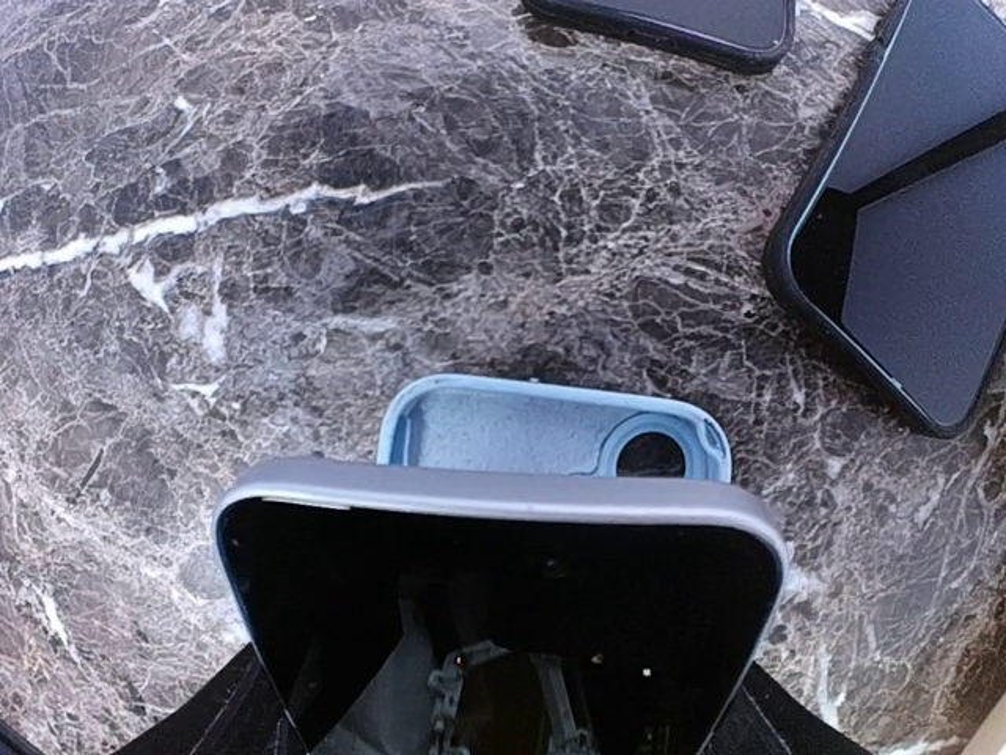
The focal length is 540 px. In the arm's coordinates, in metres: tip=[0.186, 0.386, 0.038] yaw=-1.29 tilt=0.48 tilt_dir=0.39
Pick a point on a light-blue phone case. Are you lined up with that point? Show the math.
Light-blue phone case: pixel (535, 430)
Spot straight below the gripper: (498, 602)
Error right in the picture ≈ 0.008 m
Error up in the picture ≈ 0.041 m
Picture right, in the arm's axes = (cos(yaw), sin(yaw)) = (cos(-1.29), sin(-1.29)) = (0.277, -0.961)
Picture up, in the arm's axes = (-sin(yaw), cos(yaw)) = (0.961, 0.277)
Move = error right * picture right + error up * picture up = 0.008 * (0.277, -0.961) + 0.041 * (0.961, 0.277) = (0.042, 0.004) m
Target = tip + move = (0.186, 0.386) + (0.042, 0.004) = (0.228, 0.390) m
Distance to move = sqrt(0.042^2 + 0.004^2) = 0.042 m
Lined up (within 0.02 m)? 0.042 >= 0.02, so no
